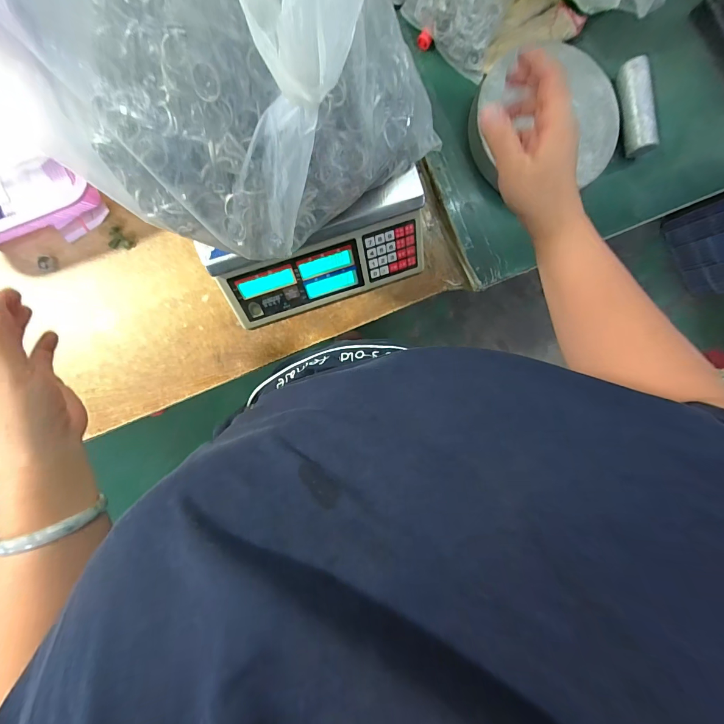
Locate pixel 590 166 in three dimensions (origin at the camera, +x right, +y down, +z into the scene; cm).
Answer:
(32.4, -27.7, 48.0)

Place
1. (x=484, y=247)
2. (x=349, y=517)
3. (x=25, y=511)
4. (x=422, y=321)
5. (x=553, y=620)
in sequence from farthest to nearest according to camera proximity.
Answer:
1. (x=422, y=321)
2. (x=484, y=247)
3. (x=25, y=511)
4. (x=349, y=517)
5. (x=553, y=620)

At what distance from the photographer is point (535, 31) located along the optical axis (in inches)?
19.12

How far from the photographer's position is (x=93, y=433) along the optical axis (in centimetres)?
47.4

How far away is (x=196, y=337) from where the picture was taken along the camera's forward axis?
48.8 cm

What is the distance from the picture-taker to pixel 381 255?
1.532 feet

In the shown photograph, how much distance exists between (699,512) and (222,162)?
1.075ft

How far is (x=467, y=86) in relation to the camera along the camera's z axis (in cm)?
49.8

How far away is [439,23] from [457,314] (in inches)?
35.33

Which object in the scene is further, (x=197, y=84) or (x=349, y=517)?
(x=197, y=84)

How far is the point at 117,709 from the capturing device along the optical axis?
4.07 inches

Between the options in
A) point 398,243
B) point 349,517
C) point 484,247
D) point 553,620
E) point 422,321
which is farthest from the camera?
point 422,321

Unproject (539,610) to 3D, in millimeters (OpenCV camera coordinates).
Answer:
(54, 76, 104)

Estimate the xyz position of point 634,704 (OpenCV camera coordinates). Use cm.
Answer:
(7.1, 9.0, 8.9)

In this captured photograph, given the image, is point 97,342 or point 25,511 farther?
point 97,342

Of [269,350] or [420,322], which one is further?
[420,322]

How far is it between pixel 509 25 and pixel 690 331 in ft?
4.46

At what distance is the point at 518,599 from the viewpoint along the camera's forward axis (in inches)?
4.20

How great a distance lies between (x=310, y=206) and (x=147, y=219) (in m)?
0.13

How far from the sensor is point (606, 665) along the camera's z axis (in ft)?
0.31

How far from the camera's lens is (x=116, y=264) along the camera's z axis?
477 mm

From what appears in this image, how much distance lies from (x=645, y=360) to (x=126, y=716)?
0.36 meters

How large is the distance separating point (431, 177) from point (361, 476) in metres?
0.49
